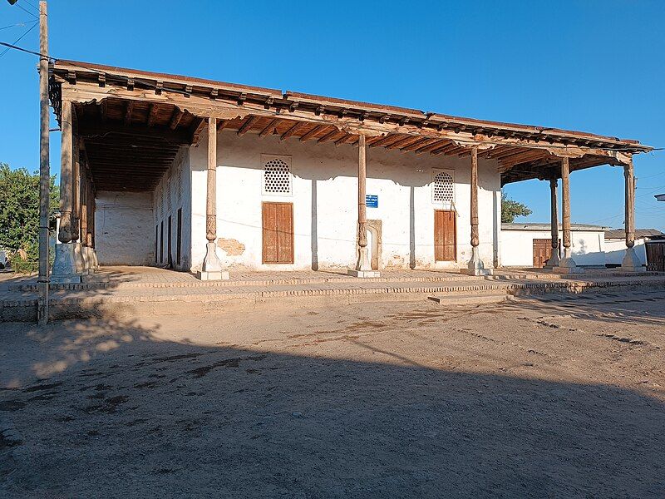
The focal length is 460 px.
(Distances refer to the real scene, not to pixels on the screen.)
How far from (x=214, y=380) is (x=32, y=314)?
4201 mm

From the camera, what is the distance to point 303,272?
12492 millimetres

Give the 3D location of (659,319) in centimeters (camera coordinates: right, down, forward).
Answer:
(487, 105, 682)

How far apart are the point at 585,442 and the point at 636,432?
44cm

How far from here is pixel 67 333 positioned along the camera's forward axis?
6.14 m

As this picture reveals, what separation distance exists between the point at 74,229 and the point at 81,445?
28.7 ft

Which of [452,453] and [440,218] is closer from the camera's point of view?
[452,453]

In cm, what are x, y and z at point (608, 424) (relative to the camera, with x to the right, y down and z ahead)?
(180, 114, 299)

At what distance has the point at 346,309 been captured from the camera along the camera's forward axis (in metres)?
8.06

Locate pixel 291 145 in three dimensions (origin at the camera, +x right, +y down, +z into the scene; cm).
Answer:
(-119, -298, 1323)

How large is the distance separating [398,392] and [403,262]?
1108 cm

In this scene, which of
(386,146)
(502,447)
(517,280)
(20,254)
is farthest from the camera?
(20,254)

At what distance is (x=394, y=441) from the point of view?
8.82 feet

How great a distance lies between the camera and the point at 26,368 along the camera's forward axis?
4.64 m

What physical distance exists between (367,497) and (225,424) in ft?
4.06

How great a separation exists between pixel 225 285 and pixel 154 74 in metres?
4.47

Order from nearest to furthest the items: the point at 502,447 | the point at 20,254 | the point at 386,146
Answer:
the point at 502,447, the point at 386,146, the point at 20,254

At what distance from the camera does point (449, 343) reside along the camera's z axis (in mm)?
5422

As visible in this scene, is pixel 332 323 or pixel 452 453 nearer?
pixel 452 453

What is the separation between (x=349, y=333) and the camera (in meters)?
6.06

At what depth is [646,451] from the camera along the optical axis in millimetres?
2584

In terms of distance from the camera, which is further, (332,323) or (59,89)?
(59,89)

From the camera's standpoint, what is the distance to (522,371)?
4219mm
